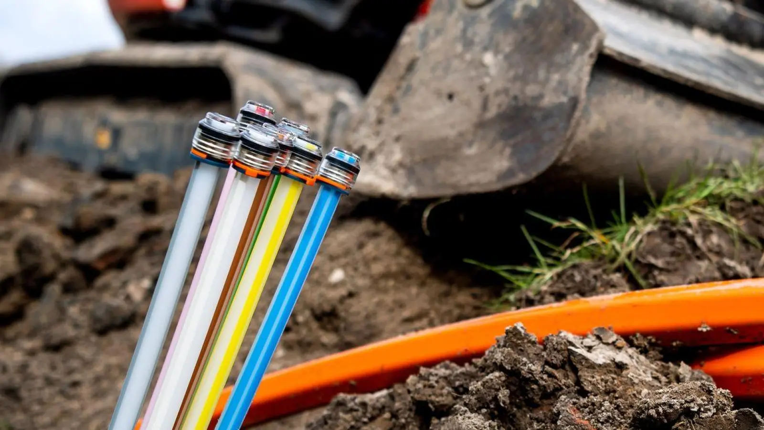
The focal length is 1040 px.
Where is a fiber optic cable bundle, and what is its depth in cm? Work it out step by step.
Pixel: (242, 121)
Edges: (148, 414), (258, 105)
Size in pixels = √((258 - 148)² + (414 - 105)²) = 328 px
Physical size ≈ 14.4 cm
Distance from the camera = focal length × physical size / size in pixels = 1040 × 14.4 / 328 = 45.7 cm
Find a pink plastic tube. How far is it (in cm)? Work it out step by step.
Pixel: (193, 285)
Edges: (143, 427), (232, 170)
Size in pixels = √((232 - 143)² + (427 - 170)²) = 272 px
Physical size ≈ 11.6 cm
Distance from the camera = focal length × physical size / size in pixels = 1040 × 11.6 / 272 = 44.4 cm
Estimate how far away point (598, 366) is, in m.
0.49
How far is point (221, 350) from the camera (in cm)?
44.8
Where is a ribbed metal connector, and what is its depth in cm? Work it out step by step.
Pixel: (216, 138)
Edges: (206, 160), (225, 116)
Size in pixels = √((225 - 206)² + (160 - 116)²) = 48 px
Physical size ≈ 2.0 cm
Distance from the camera = focal length × physical size / size in pixels = 1040 × 2.0 / 48 = 43.3 cm
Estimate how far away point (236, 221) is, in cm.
43.5
